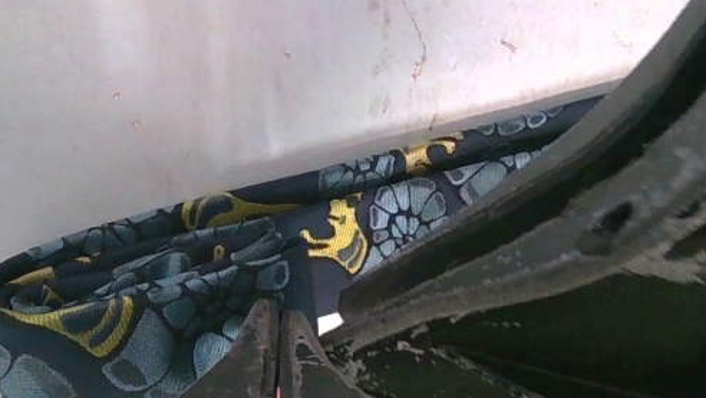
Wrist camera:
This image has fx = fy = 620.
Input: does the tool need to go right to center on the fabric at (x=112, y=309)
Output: No.
